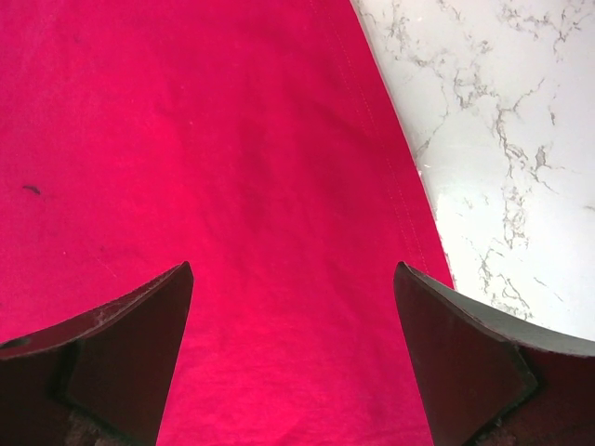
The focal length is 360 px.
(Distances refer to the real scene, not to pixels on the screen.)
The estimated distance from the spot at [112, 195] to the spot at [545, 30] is 299 mm.
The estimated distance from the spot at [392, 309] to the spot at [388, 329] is 14 mm.
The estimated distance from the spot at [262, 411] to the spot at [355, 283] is 130 mm.
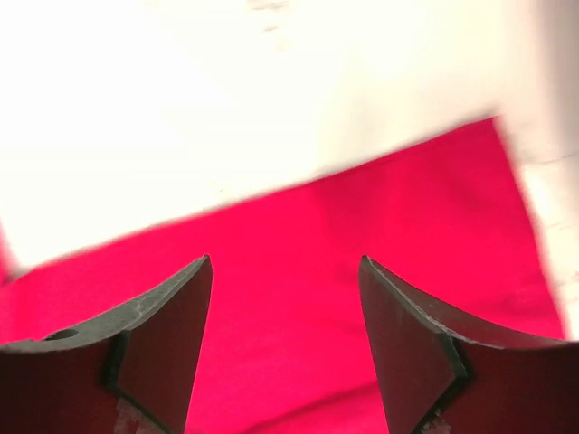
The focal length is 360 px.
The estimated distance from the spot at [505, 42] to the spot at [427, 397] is 205 mm.
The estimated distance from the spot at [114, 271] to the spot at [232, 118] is 150 mm.
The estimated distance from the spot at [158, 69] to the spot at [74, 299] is 193 mm.
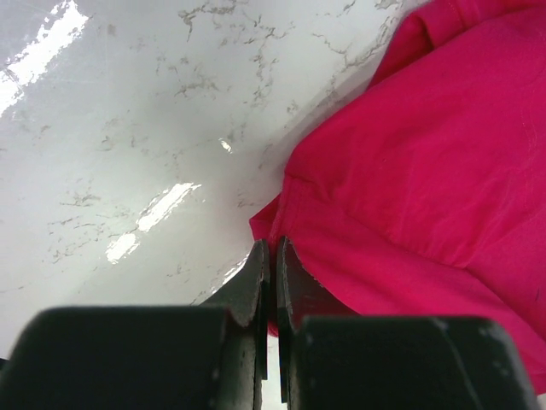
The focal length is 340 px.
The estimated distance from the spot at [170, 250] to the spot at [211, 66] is 100 mm.
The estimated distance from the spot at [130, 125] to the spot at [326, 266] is 140 mm.
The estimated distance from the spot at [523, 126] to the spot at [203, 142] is 219 mm.
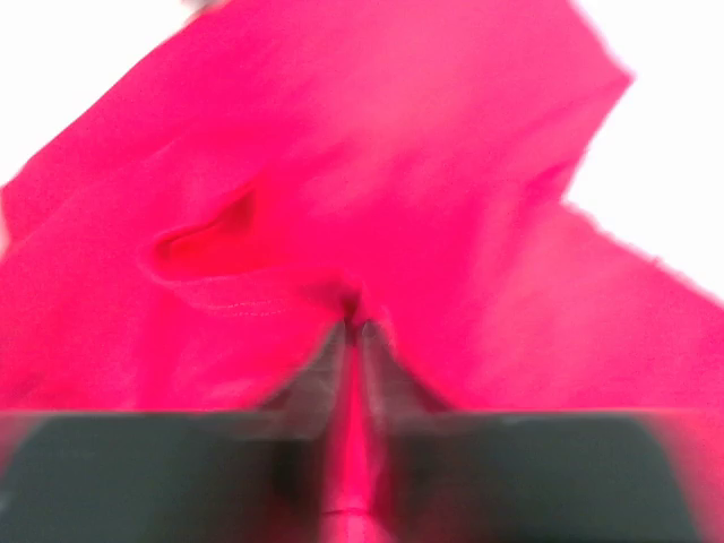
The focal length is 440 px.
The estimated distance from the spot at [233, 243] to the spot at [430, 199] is 111 mm.
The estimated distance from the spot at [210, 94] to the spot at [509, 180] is 175 mm.
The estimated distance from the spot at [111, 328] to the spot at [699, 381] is 332 mm.
